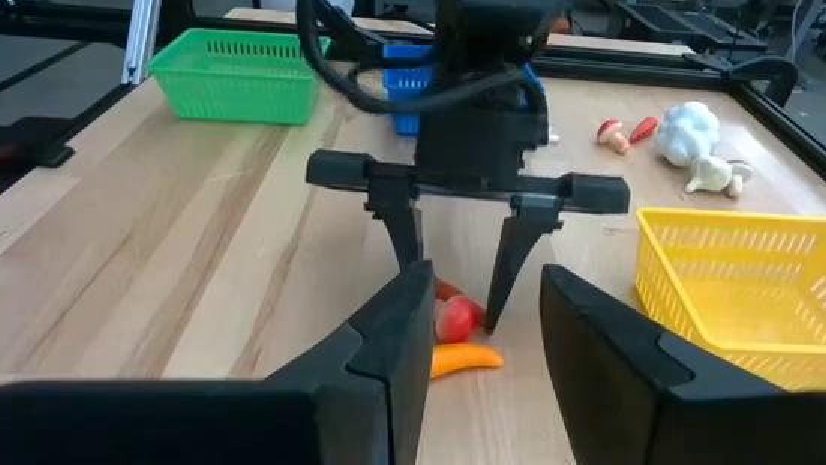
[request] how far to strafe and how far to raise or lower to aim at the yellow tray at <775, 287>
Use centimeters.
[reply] 22.4 right, 12.4 down
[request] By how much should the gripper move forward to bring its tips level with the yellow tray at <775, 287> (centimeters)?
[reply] 20.4
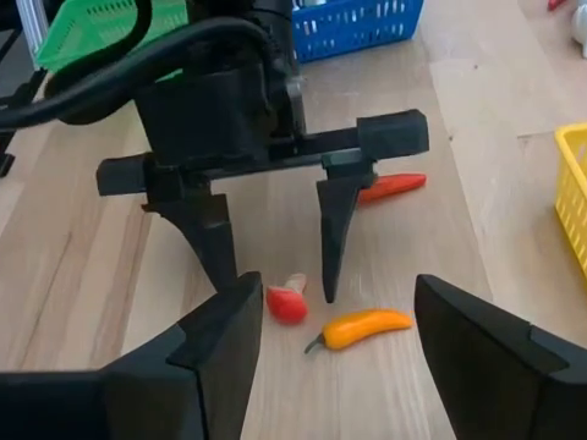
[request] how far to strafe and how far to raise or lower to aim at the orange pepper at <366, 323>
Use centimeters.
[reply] 2.5 right, 7.7 down
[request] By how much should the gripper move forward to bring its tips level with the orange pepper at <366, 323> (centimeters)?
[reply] 9.5
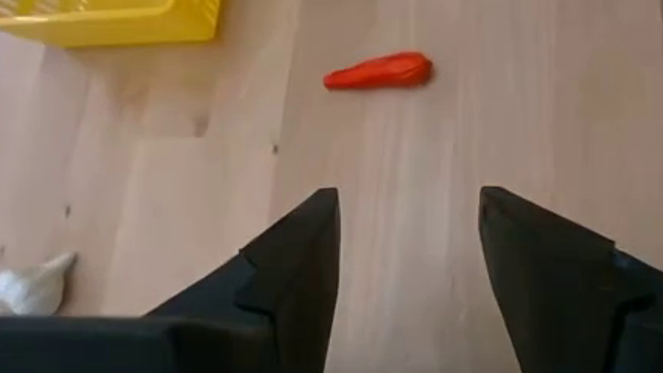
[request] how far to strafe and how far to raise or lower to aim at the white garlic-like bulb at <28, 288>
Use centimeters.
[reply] 18.3 left, 11.0 down
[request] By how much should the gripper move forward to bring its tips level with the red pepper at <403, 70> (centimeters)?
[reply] 15.1
